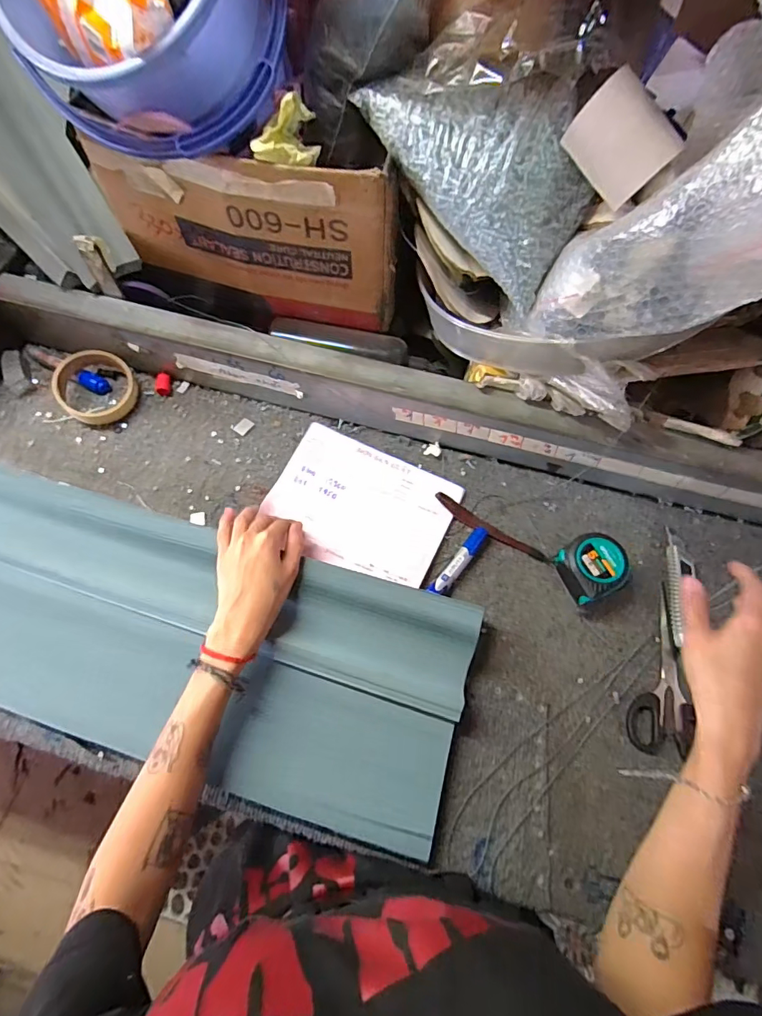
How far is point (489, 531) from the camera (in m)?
0.507
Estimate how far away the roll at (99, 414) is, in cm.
56.6
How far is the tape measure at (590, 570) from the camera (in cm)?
48.5
